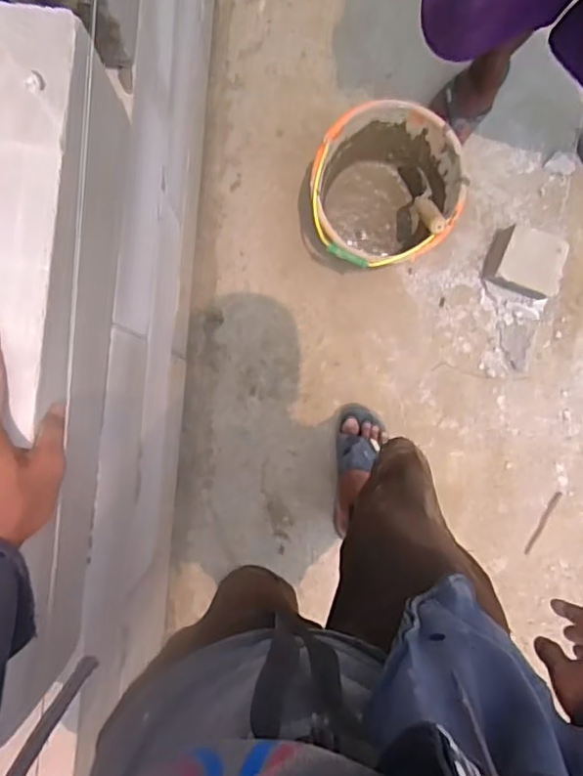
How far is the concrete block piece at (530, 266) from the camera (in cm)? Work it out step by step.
Endpoints: (489, 248), (562, 274)
Physical size ≈ 16.9 cm
Apparent size = √((562 − 489)² + (274 − 248)²) = 77 px
Focal length ≈ 600 px
Distance = focal length × physical size / apparent size = 600 × 16.9 / 77 = 131.7 cm
